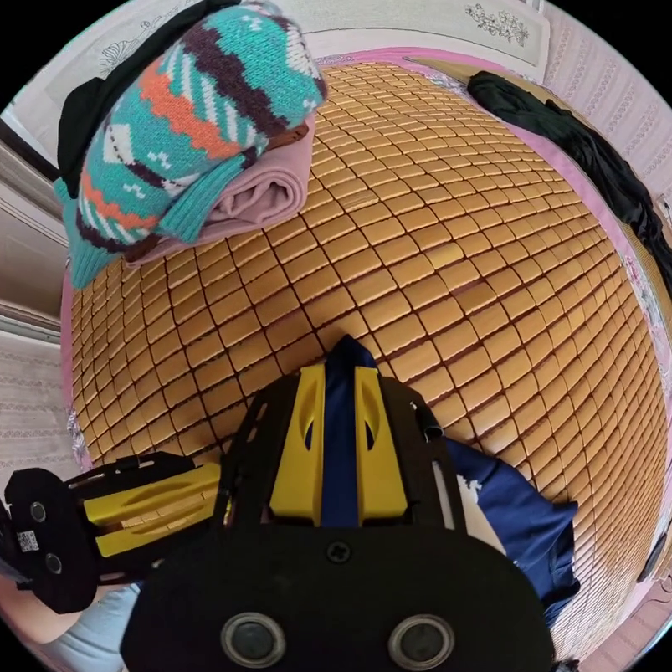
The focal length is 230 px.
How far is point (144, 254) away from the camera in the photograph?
231 mm

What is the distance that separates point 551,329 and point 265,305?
0.955 ft

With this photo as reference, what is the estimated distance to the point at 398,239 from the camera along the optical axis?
219mm

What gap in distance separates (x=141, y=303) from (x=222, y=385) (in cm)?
17.2

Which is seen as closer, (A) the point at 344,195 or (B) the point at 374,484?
(B) the point at 374,484

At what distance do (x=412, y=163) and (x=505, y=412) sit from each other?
30.6 cm

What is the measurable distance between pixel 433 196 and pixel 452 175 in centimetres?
5.8

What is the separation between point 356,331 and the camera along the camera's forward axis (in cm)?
20.0

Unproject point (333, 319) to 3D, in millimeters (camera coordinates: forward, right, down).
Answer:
(206, -2, -15)

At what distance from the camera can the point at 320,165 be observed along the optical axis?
0.26 meters

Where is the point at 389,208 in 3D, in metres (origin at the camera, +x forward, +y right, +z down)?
(0.230, 0.056, -0.137)

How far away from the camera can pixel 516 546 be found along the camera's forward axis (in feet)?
0.40

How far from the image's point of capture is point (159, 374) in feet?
0.69

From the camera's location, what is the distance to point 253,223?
21.8cm

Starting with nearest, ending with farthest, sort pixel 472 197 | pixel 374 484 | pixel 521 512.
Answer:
pixel 374 484
pixel 521 512
pixel 472 197

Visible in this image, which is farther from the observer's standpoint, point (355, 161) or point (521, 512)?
point (355, 161)

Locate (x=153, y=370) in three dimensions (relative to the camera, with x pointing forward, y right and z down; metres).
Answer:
(0.213, -0.203, 0.031)

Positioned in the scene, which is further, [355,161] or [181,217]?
[355,161]

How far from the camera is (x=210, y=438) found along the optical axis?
0.19 metres

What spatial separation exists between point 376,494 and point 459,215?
27.6 cm

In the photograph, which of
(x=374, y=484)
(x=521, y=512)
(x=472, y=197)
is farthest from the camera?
(x=472, y=197)

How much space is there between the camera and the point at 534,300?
19.0cm

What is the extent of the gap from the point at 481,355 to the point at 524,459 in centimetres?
11.2
